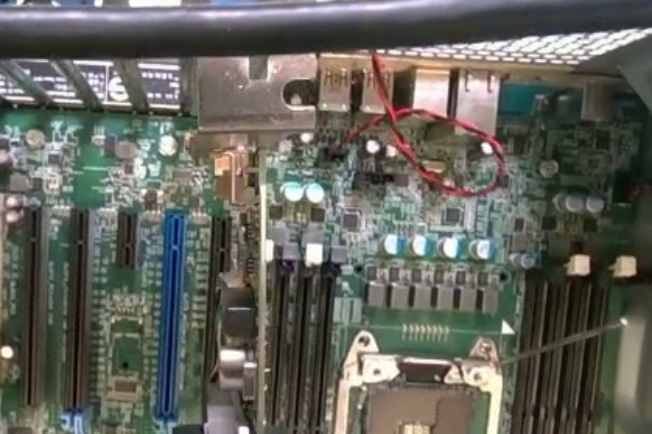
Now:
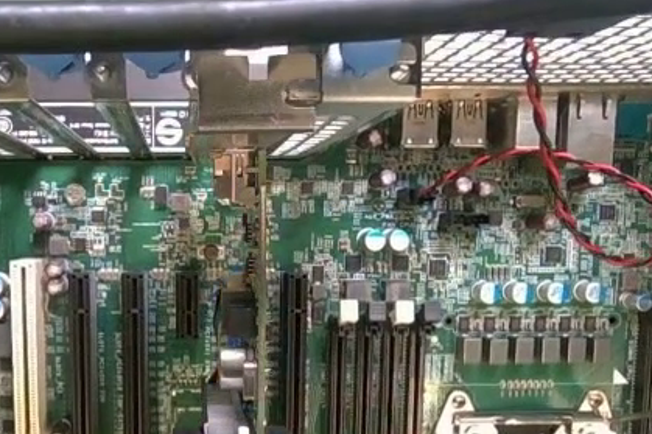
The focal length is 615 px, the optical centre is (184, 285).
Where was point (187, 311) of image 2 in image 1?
[126, 245]
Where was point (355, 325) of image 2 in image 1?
[272, 266]
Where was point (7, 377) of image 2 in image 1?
out of view
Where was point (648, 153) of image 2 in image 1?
[538, 130]
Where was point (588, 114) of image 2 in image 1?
[475, 88]
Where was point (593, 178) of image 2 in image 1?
[485, 147]
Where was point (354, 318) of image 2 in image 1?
[270, 258]
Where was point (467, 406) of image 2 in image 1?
[372, 346]
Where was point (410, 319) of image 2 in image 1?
[318, 261]
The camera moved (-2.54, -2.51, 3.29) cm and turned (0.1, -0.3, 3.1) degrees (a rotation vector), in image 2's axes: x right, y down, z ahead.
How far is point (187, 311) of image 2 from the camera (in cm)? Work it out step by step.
Same point in image 1: (126, 245)
Lens distortion: small
Corrected for the turn = (126, 245) rotated by (-0.1, 0.3, -3.1) degrees = (127, 249)
Disparity in y = 249 - 311 = -62 px
Pixels from centre = 249 - 285 = -36 px
Depth = (focal length * move down - pixels from centre * move ahead) / disparity = (615 * (-2.51) - (-36) * 3.29) / (-62) = (-1543.65 - (-118.44)) / (-62) = -1425.21 / (-62) = 23.0 cm
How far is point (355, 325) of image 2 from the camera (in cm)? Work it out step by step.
Same point in image 1: (272, 266)
Lens distortion: small
Corrected for the turn = (272, 266) rotated by (-0.1, 0.3, -3.1) degrees = (274, 262)
Disparity in x = 274 - 355 = -81 px
Pixels from centre = 274 - 184 = 90 px
Depth = (focal length * move right - pixels from centre * move ahead) / disparity = (615 * (-2.54) - 90 * 3.29) / (-81) = (-1562.1 - 296.1) / (-81) = -1858.2 / (-81) = 22.9 cm
